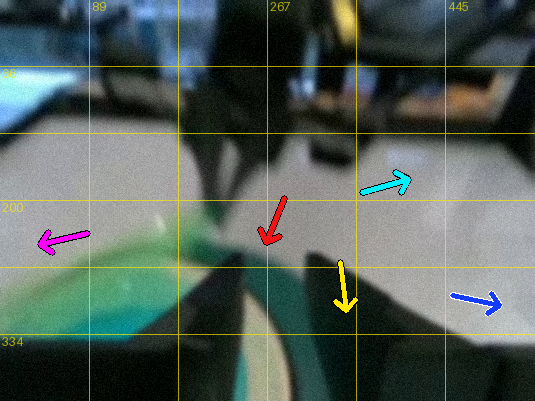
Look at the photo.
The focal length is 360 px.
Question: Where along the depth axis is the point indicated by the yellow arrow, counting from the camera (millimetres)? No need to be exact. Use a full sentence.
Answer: The point indicated by the yellow arrow has a depth from the camera of 74mm.

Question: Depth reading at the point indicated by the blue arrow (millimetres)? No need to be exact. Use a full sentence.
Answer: Looking through the camera, the point indicated by the blue arrow is about 314mm away.

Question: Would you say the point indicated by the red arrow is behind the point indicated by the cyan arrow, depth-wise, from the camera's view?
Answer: Nope

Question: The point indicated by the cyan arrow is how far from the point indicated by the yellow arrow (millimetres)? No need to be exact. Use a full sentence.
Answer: The direct distance between the point indicated by the yellow arrow and the point indicated by the cyan arrow works out to 426mm.

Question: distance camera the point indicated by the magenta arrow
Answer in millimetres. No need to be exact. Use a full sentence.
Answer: The scene depth at the point indicated by the magenta arrow is 333mm.

